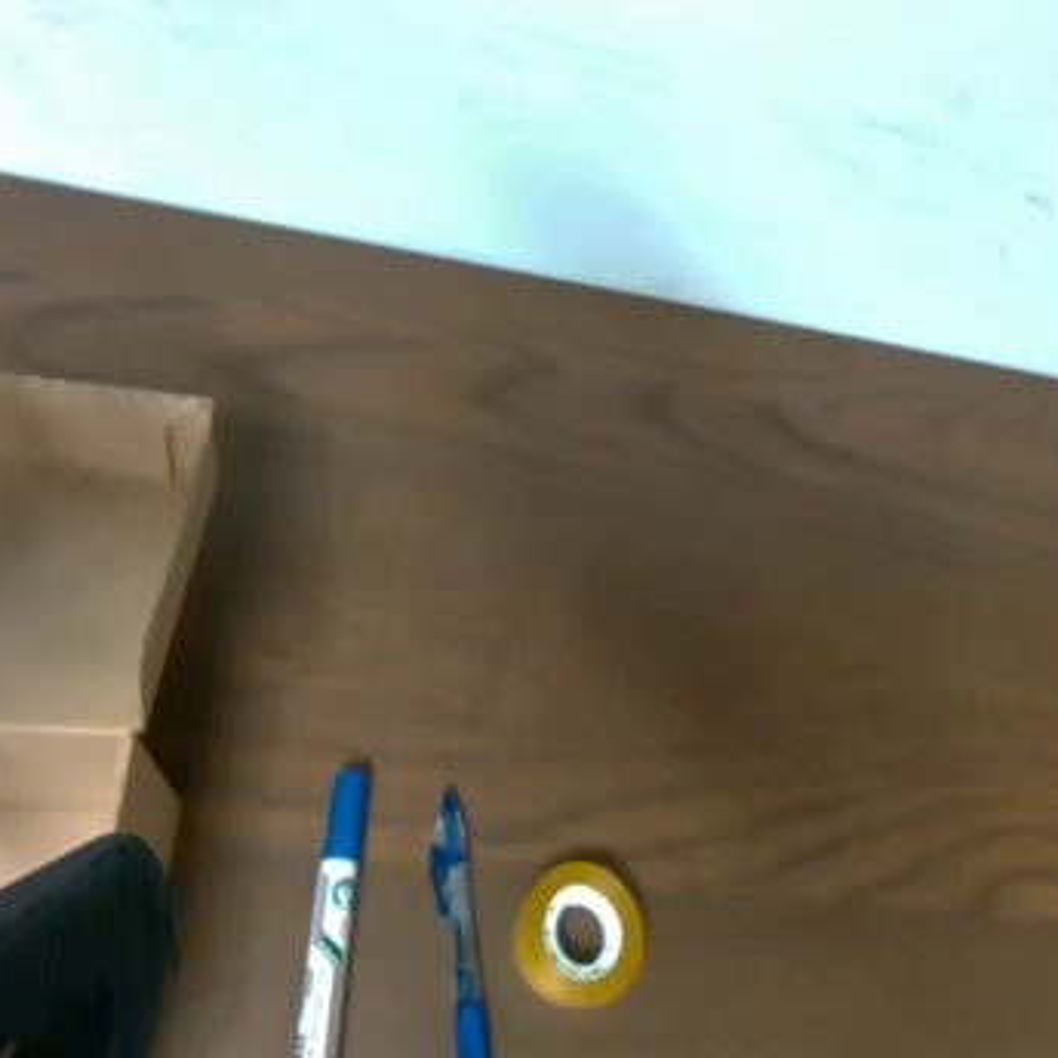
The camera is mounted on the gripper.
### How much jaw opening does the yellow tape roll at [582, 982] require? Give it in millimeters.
Approximately 55 mm

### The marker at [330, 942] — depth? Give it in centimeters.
Approximately 40.1 cm

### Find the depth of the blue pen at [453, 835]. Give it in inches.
Approximately 17.4 in

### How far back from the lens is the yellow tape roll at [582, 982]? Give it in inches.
Approximately 16.3 in

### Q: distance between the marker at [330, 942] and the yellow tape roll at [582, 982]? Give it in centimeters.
Approximately 10.4 cm

